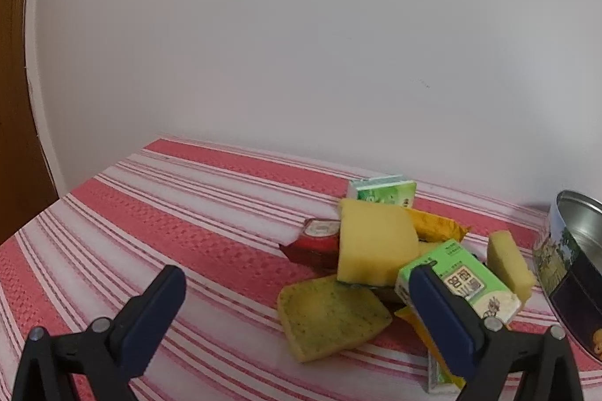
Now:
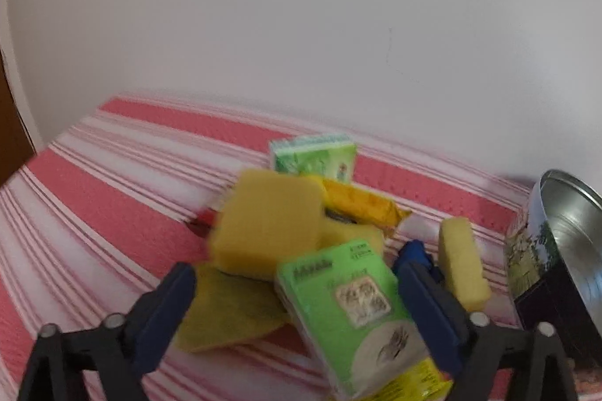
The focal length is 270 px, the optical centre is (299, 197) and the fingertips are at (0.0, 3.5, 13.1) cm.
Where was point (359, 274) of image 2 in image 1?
[457, 265]
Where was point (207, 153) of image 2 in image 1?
[276, 192]
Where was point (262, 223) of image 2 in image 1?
[374, 238]
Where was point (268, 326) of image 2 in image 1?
[379, 325]
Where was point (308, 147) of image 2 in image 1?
[380, 185]
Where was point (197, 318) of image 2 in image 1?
[315, 326]
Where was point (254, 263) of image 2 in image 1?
[377, 269]
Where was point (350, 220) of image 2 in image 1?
[423, 240]
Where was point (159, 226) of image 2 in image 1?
[246, 255]
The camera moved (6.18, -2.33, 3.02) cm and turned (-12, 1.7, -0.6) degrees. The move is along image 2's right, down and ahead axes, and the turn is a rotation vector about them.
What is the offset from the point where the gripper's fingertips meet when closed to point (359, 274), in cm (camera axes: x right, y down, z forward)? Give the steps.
Same point in image 1: (457, 265)
Lens distortion: too large to triangulate
Depth ≈ 12.6 cm
Right of the camera = (x - centre x) × depth / focal length = (359 - 299) × 12.6 / 270 = 2.8 cm
Down from the camera = (y - centre y) × depth / focal length = (274 - 197) × 12.6 / 270 = 3.6 cm
Offset = (right, down, depth) - fingertips = (2.8, 3.6, 12.6) - (0.0, 3.5, 13.1) = (2.8, 0.1, -0.5) cm
Would the fingertips close on that exact spot? maybe
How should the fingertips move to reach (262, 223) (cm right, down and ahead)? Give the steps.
Same point in image 1: (374, 238)
Lens distortion: small
Corrected for the turn = (374, 238) rotated by (12, -1.7, 0.6) degrees = (365, 182)
Disparity in x = 365 - 262 = 103 px
Pixels from centre = 365 - 299 = 66 px
Depth = (focal length × move right - pixels from centre × move ahead) / disparity = (270 × 6.18 - 66 × 3.02) / 103 = (1668.6 - 199.32) / 103 = 1469.28 / 103 = 14.3 cm
Right of the camera = (x - centre x) × depth / focal length = (262 - 299) × 14.3 / 270 = -2.0 cm
Down from the camera = (y - centre y) × depth / focal length = (223 - 197) × 14.3 / 270 = 1.4 cm
Offset = (right, down, depth) - fingertips = (-2.0, 1.4, 14.3) - (0.0, 3.5, 13.1) = (-2.0, -2.1, 1.2) cm
Would the fingertips close on that exact spot? no
